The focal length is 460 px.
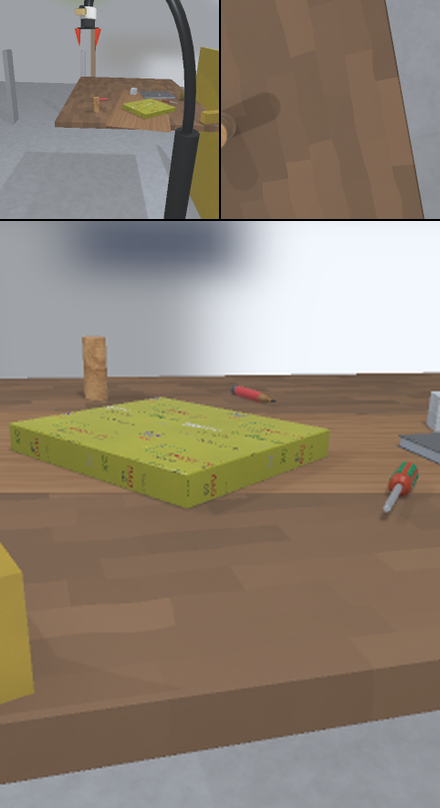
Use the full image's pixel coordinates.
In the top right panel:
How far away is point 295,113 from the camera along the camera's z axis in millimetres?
428

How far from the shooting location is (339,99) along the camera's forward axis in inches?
16.99

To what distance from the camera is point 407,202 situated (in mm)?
445

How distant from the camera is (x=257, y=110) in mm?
425
